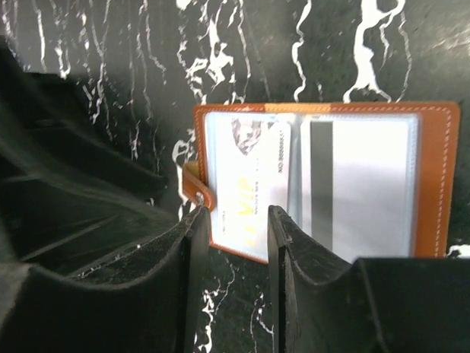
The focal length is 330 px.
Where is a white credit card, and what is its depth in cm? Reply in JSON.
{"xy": [247, 136], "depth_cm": 20.1}
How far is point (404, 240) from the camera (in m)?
0.160
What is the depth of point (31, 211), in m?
0.146
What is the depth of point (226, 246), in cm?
23.2
